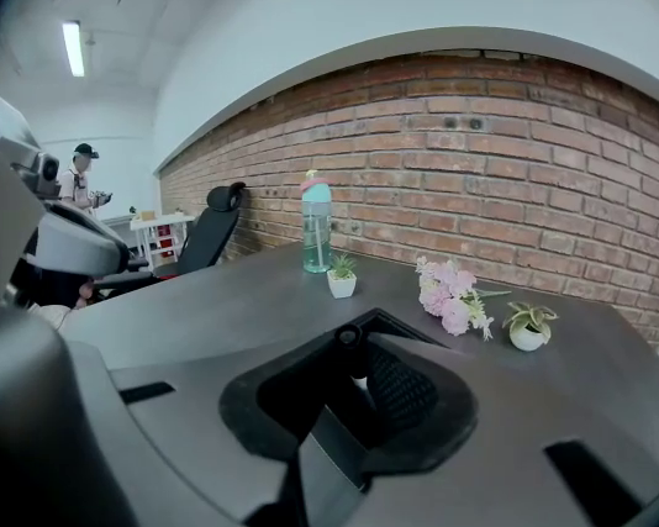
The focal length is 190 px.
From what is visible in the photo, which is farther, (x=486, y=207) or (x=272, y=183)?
(x=272, y=183)

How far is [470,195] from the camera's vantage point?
1.329ft

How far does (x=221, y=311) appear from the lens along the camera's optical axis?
35.1 centimetres

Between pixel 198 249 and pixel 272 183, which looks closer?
pixel 272 183

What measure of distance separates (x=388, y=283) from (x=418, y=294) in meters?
0.085

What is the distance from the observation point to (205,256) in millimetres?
847

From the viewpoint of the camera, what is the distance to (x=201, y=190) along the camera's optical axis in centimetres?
141.5

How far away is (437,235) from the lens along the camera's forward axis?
19.44 inches

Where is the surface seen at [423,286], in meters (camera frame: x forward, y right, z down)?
(0.358, 0.195, 0.052)

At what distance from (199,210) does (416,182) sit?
183.3 centimetres

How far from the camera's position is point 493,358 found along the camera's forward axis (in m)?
0.209

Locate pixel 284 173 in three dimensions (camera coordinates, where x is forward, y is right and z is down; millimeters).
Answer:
(787, -213, -405)

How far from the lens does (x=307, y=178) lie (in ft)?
1.484

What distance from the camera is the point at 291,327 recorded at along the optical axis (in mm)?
317

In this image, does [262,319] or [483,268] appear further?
[483,268]

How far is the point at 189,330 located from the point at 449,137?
0.755 metres

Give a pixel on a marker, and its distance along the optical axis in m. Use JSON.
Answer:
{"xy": [348, 337], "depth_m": 0.106}

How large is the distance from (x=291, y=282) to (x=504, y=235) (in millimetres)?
592
